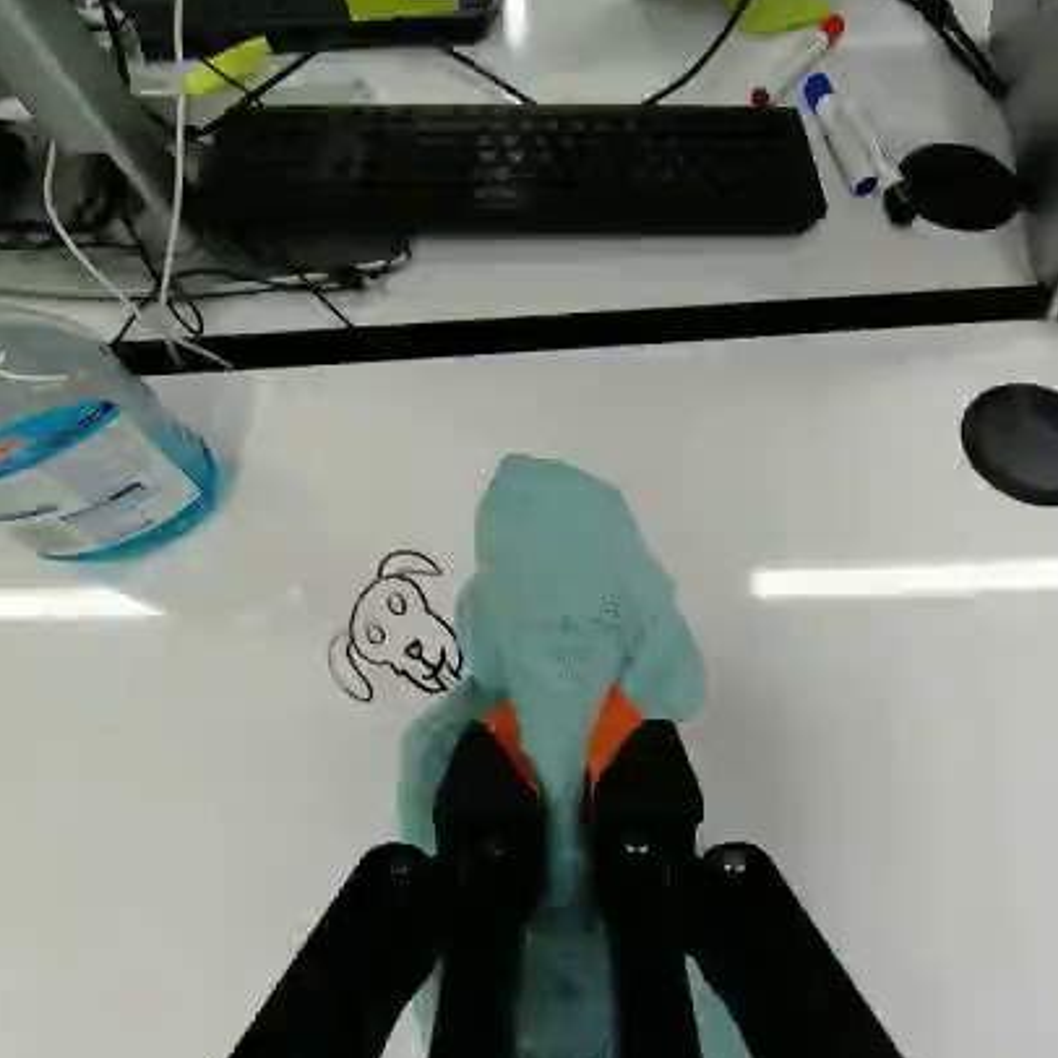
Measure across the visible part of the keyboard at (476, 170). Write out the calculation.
True size: about 43.1 cm
Edges: (204, 173), (814, 167)
Apparent size = sqrt((814 - 204)^2 + (173 - 167)^2) = 610 px
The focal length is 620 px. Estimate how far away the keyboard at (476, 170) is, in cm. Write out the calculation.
Depth = focal length * true size / apparent size = 620 * 43.1 / 610 = 43.8 cm
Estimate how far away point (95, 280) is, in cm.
43.5
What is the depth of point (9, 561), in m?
0.38
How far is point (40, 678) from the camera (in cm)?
35.7
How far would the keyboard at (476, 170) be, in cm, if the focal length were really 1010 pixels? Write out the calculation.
Depth = focal length * true size / apparent size = 1010 * 43.1 / 610 = 71.4 cm
